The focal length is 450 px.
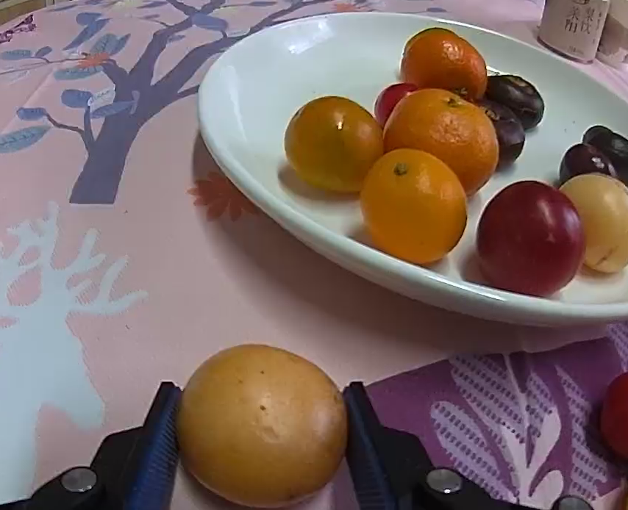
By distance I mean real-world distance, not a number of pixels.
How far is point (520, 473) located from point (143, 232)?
0.527ft

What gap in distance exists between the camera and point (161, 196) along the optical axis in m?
0.186

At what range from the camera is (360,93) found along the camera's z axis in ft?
0.798

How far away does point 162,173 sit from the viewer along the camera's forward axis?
19.7 cm

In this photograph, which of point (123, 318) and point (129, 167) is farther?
point (129, 167)

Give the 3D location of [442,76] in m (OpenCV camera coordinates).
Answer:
(0.065, -0.089, 0.207)

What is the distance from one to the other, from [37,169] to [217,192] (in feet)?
0.332

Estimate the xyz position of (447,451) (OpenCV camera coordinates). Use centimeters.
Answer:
(4.1, 5.7, 12.1)

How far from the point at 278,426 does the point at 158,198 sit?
125 mm

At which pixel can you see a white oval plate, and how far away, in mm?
(267,73), 228 mm

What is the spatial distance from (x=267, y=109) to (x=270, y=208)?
0.099m

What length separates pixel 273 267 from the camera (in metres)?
0.163

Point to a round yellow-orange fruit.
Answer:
(263,425)

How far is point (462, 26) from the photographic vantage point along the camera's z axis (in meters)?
0.281

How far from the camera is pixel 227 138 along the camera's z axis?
16.4 centimetres

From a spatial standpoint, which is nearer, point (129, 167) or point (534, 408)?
point (534, 408)

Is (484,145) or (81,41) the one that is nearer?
(484,145)

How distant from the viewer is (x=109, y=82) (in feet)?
0.860

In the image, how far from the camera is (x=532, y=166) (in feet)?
0.690
